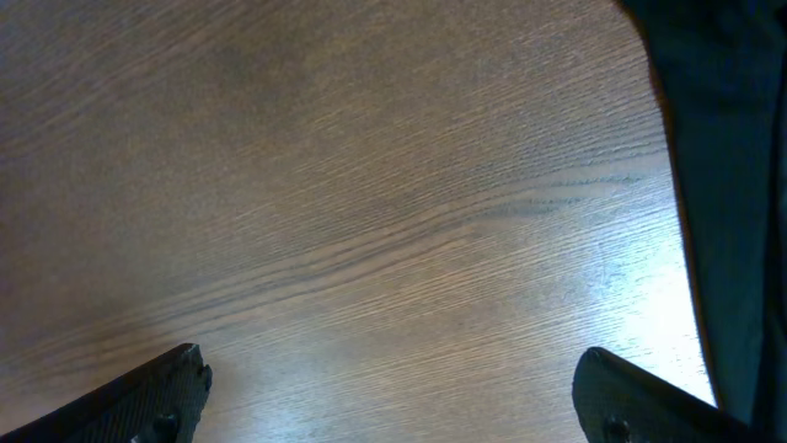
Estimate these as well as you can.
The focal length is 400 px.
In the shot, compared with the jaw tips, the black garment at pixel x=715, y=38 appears higher.
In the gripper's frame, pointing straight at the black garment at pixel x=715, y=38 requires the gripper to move up.
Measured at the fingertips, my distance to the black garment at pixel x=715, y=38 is 23 centimetres.
